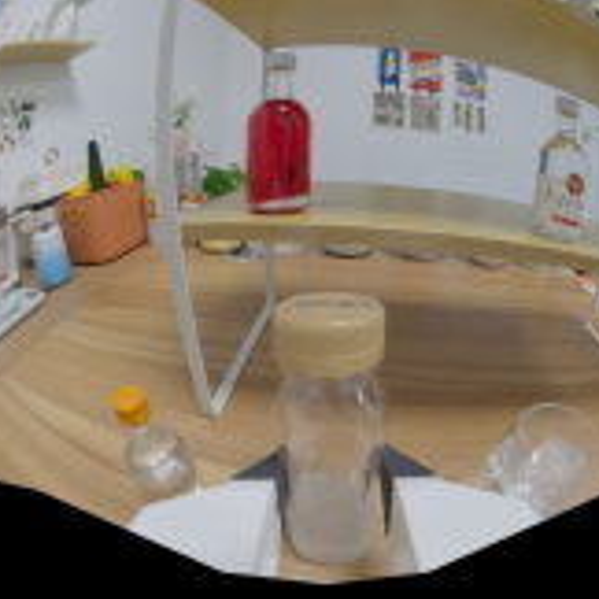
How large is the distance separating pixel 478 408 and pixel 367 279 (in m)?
0.29

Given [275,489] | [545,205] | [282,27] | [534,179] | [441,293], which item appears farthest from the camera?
[534,179]

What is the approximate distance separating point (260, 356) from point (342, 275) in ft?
0.77

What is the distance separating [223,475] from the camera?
19.7cm

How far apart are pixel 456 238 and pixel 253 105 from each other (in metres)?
2.03

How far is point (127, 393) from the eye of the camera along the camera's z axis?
134 millimetres

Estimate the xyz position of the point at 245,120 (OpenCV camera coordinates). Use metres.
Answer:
(-0.360, -1.130, 1.804)

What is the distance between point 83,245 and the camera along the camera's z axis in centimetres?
55.6

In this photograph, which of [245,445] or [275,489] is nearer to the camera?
[275,489]

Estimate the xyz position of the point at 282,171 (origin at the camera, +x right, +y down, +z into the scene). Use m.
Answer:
(-0.010, -0.071, 0.169)

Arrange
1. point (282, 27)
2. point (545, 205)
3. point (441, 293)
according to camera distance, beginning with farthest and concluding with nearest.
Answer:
point (441, 293) → point (282, 27) → point (545, 205)

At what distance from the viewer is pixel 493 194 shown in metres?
1.71

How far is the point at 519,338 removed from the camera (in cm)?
33.3

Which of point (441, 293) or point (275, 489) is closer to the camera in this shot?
point (275, 489)

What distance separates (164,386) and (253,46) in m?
2.13

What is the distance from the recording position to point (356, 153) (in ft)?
5.86

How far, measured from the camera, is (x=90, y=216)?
52.1 centimetres

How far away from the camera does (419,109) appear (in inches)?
62.35

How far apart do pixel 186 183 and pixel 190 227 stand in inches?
19.99

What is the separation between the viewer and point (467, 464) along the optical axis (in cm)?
19.2

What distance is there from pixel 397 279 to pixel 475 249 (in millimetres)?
354

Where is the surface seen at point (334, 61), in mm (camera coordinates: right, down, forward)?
(179, -1436, 1545)

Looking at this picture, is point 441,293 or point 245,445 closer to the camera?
point 245,445
